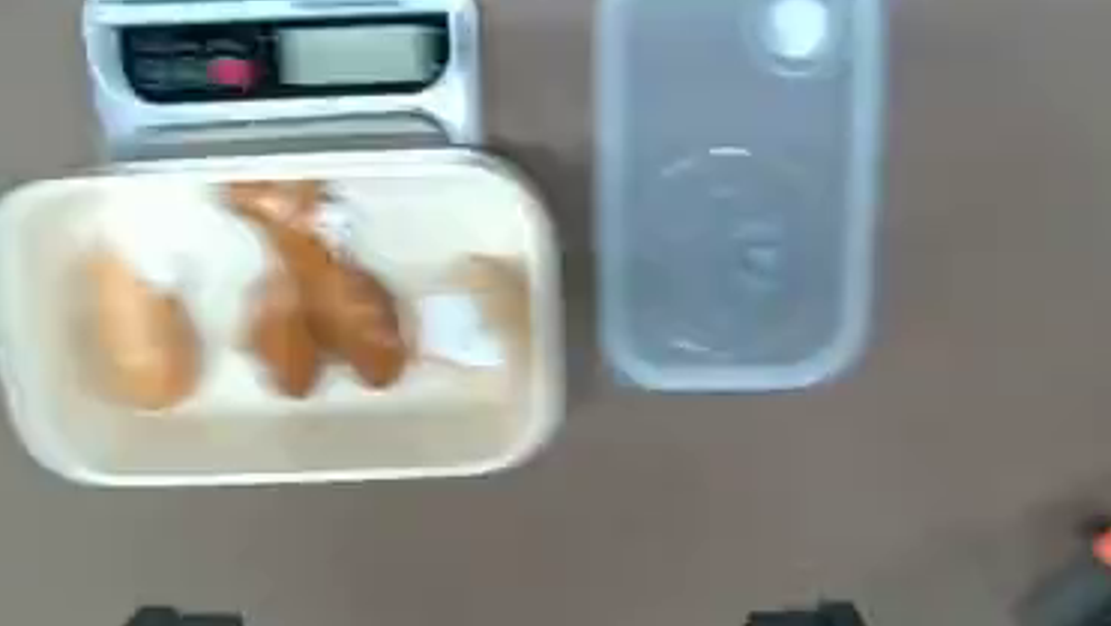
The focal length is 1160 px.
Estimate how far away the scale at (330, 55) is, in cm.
46.4
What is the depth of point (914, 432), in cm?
52.5
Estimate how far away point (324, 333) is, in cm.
45.3
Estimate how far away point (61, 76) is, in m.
0.48
